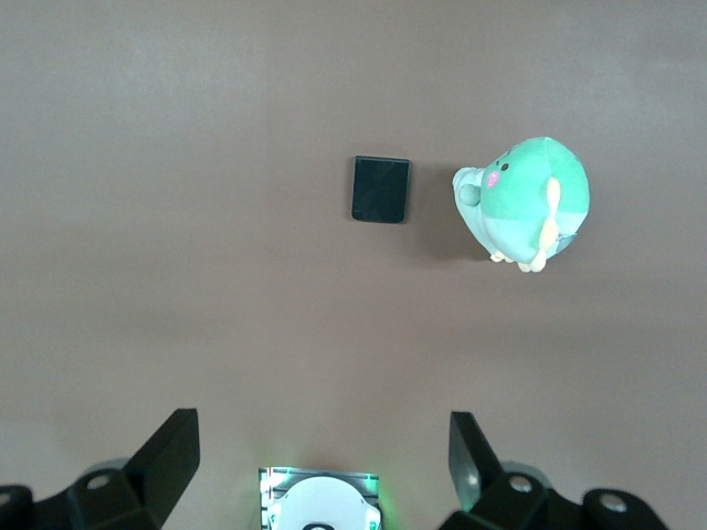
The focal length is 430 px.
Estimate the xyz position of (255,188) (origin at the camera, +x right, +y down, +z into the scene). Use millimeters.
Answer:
(-137, -107, 583)

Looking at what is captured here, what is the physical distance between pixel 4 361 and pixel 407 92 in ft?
2.413

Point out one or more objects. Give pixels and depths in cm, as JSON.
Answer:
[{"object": "plush", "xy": [531, 200], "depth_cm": 40.2}]

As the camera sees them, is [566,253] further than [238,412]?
No

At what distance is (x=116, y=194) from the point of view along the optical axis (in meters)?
0.593

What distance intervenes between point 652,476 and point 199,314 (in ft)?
2.491

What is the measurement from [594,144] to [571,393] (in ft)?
1.201

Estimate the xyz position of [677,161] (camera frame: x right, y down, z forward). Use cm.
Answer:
(41.9, -13.7, 55.2)

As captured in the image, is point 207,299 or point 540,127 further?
point 207,299

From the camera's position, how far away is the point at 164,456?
4.80 inches

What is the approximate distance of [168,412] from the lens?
684 mm

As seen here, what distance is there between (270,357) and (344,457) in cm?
21.1

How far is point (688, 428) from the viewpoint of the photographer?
0.655 m

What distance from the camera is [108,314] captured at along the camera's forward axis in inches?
25.27

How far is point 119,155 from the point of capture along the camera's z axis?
57.8cm

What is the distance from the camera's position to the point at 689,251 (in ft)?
1.910

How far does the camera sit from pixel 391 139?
0.560 metres

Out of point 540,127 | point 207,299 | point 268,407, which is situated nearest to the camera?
point 540,127
